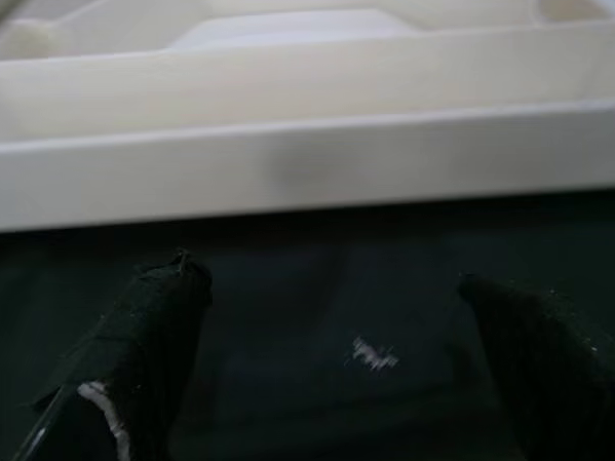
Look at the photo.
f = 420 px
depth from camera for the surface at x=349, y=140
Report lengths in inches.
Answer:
About 4.9 in
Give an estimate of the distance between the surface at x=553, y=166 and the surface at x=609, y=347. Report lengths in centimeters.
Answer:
About 7.5 cm
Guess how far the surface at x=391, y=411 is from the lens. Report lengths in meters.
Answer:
About 0.113 m
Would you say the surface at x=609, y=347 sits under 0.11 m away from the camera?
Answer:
Yes
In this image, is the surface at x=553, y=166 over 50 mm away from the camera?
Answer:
Yes
